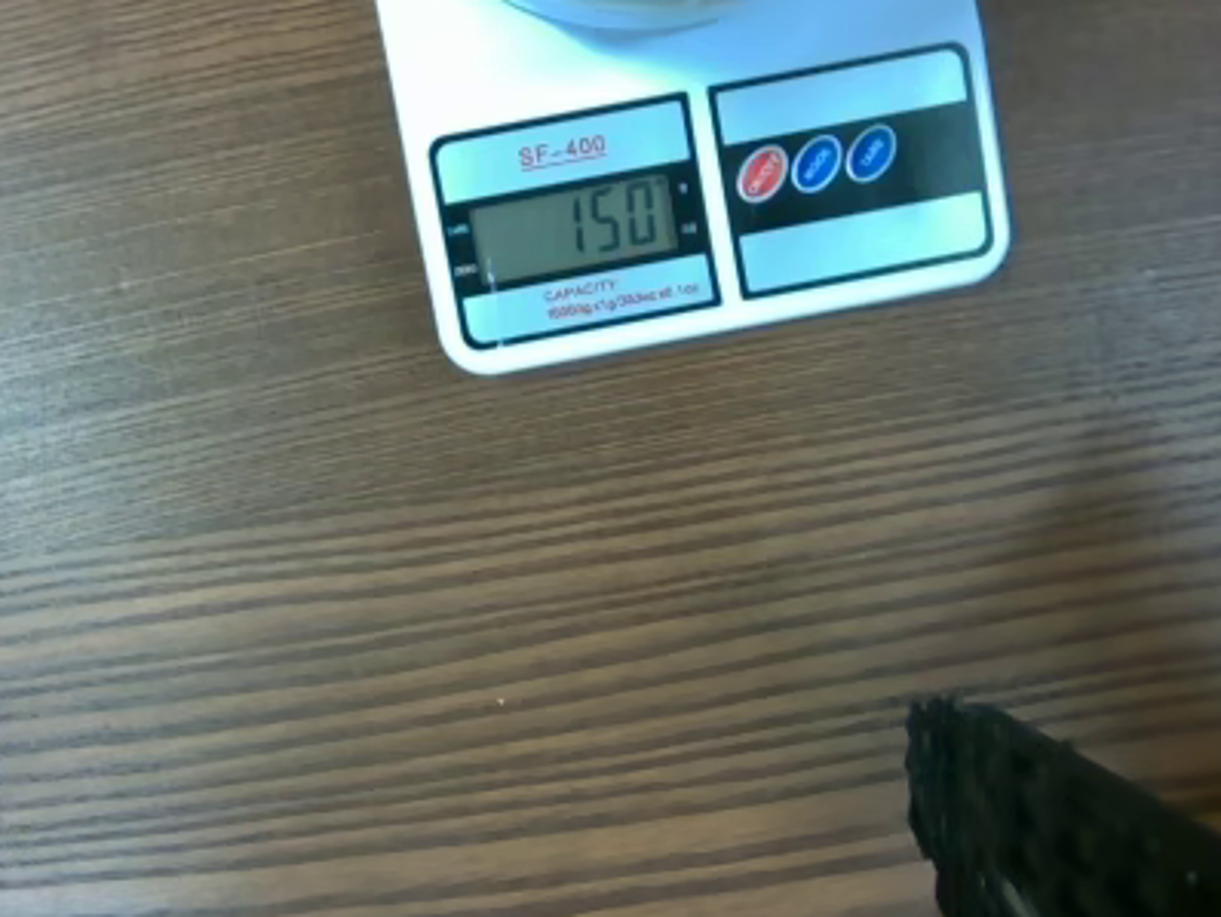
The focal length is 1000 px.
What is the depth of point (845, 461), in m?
0.273
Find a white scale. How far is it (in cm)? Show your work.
Location: (728, 176)
Edge pixels: (401, 125), (977, 18)
Span in the image = √((977 − 401)² + (125 − 18)²) = 586 px
Real span ≈ 15.1 cm
Distance from the camera = focal length × real span / span in the image = 1000 × 15.1 / 586 = 25.8 cm
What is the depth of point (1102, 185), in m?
0.275
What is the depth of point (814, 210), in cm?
25.7
